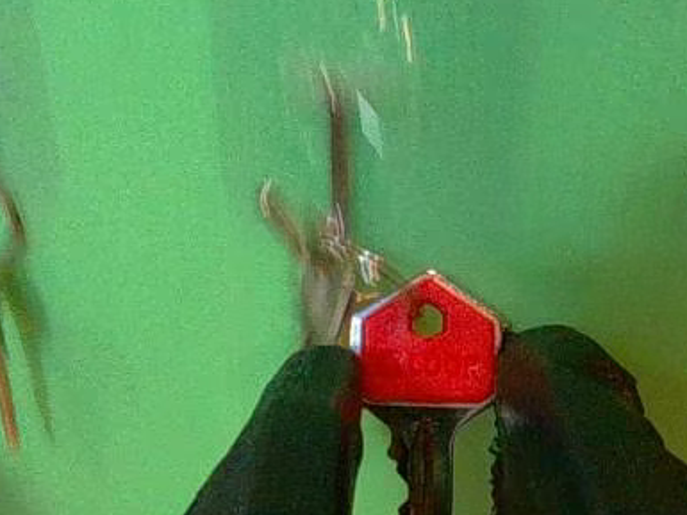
The estimated distance from the spot at <307, 499> to the red-headed key at <422, 392> is 0.043 m.
The spot at <609, 209> has a depth from the camera of 0.084 m.
From the spot at <609, 209> to the spot at <495, 68> it is 0.022 m.
Of the two, the red-headed key at <422, 392> and the spot at <652, 498>, the farther is the red-headed key at <422, 392>.
The spot at <307, 499> lies at roughly 0.068 m from the camera.
Measured point to point, the spot at <550, 294> and the spot at <652, 498> are 0.031 m apart.
The picture puts the spot at <550, 294> at a depth of 0.092 m.
